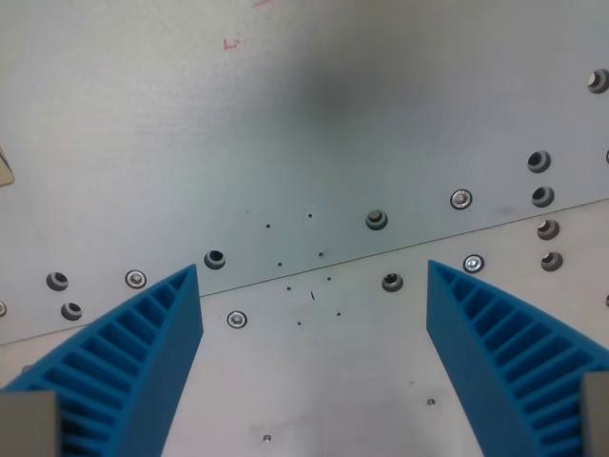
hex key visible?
no
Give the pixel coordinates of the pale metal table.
(313, 133)
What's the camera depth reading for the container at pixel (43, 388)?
I don't see any container in this image.
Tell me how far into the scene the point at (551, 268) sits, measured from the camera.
about 19.4 inches
